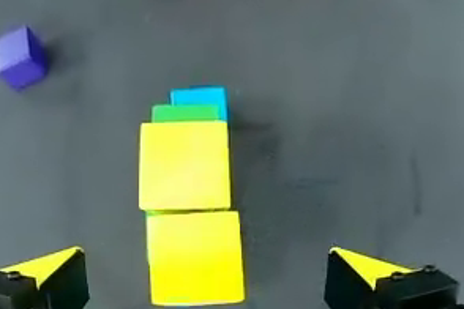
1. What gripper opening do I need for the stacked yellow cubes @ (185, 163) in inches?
Approximately 1.1 inches.
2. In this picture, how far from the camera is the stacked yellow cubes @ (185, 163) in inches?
Approximately 4.3 inches.
